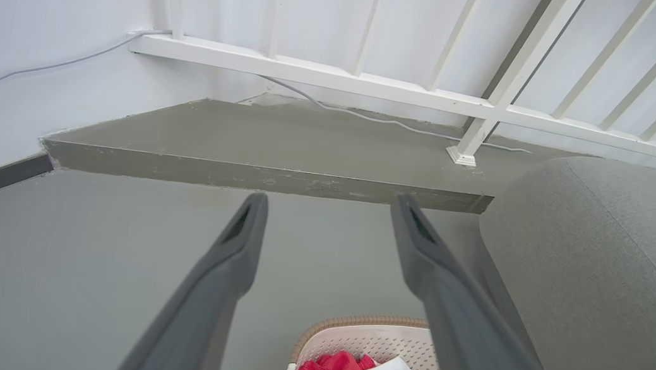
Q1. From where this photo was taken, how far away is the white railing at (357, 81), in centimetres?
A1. 70

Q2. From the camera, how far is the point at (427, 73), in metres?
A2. 0.97

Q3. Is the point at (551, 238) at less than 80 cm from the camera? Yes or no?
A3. Yes

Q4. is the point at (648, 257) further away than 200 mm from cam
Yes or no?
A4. Yes

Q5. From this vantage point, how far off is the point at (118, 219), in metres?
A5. 0.58

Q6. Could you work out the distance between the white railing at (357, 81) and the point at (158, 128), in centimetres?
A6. 46

